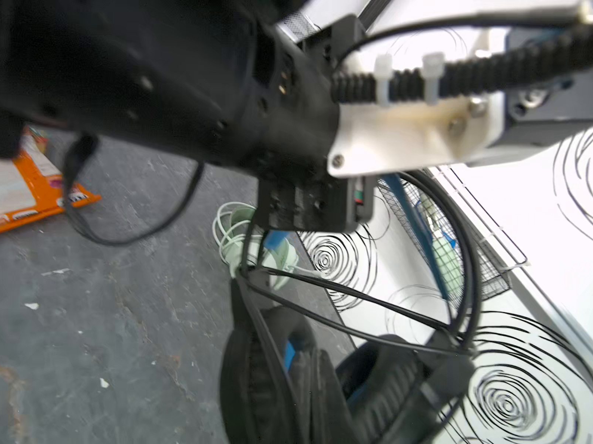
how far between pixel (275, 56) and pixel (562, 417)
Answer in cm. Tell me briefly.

74.2 centimetres

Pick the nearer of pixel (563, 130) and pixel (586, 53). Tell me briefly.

Pixel (586, 53) is closest.

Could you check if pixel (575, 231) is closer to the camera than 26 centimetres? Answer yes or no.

No

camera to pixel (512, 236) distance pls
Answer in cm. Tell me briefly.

Pixel (512, 236) sits about 49.5 centimetres away.

